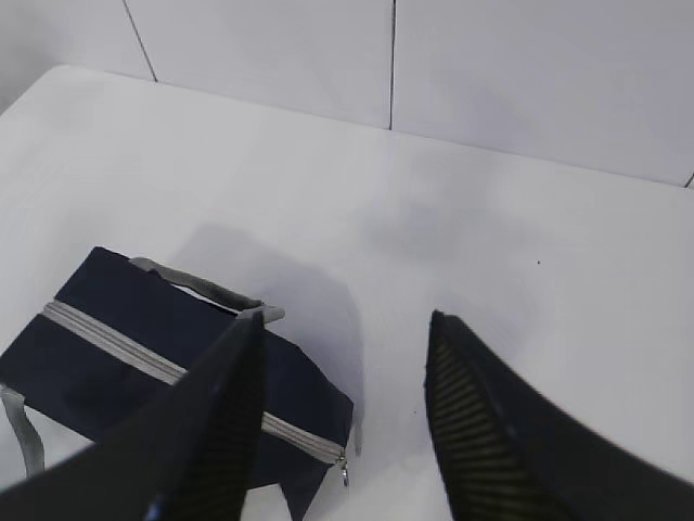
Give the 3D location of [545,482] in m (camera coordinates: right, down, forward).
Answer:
(0.023, 0.028, 0.062)

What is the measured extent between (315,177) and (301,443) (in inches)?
17.83

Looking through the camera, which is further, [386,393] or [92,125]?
[92,125]

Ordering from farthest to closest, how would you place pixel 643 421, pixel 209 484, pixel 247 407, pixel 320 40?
pixel 320 40, pixel 643 421, pixel 247 407, pixel 209 484

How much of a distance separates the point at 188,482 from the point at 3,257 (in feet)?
2.605

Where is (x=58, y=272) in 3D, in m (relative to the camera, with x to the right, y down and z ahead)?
(-0.381, 0.042, 0.701)

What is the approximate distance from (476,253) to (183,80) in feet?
1.872

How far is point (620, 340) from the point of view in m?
0.593

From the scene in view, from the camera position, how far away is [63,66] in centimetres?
97.9

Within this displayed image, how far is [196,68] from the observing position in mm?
863

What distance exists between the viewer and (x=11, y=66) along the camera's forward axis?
1063 mm

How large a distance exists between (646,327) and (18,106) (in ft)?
3.305

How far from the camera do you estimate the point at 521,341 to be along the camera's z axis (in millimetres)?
599

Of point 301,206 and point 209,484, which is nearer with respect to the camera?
point 209,484

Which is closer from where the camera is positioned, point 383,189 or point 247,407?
point 247,407

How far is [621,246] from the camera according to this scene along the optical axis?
0.666 m

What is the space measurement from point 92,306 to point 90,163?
1.660 feet

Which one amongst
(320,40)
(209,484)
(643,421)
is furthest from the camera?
(320,40)

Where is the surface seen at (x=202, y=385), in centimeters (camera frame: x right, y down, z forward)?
(-2.4, 2.4, 8.8)

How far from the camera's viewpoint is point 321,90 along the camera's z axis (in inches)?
31.43

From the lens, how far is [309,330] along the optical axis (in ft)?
2.046

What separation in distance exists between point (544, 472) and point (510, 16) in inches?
24.17

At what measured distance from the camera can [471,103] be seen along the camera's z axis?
2.329 feet
